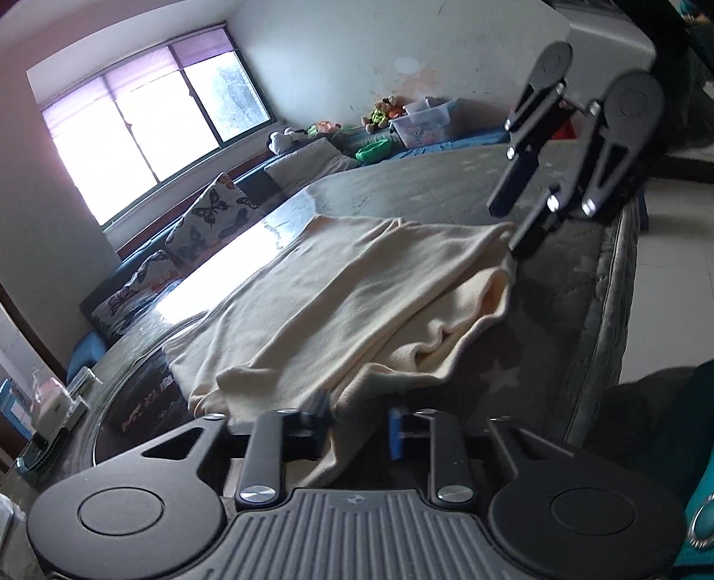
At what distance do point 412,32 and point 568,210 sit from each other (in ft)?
7.760

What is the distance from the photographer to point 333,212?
52.9cm

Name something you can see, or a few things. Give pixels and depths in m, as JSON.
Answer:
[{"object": "cream garment", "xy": [355, 309], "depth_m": 0.236}, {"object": "quilted tabletop", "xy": [560, 314], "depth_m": 0.172}]

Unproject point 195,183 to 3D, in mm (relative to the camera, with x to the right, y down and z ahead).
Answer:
(-1393, -950, 2602)

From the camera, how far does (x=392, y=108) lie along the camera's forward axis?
224.9 cm

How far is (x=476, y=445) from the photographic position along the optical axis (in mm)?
84

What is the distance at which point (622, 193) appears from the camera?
0.383 feet

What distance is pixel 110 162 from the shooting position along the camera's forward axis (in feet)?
7.084

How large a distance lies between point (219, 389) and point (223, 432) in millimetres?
138

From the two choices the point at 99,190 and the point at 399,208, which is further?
the point at 99,190

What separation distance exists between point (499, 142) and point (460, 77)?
2.122 feet

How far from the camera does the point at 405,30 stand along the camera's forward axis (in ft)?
5.845

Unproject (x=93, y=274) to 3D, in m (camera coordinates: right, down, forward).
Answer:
(-1.647, -0.130, 1.638)

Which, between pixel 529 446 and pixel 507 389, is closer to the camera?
pixel 529 446

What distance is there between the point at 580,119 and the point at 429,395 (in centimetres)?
210.5

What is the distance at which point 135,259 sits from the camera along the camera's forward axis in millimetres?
1733

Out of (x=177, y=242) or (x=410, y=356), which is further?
(x=177, y=242)

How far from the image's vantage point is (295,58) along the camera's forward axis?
2.478 meters
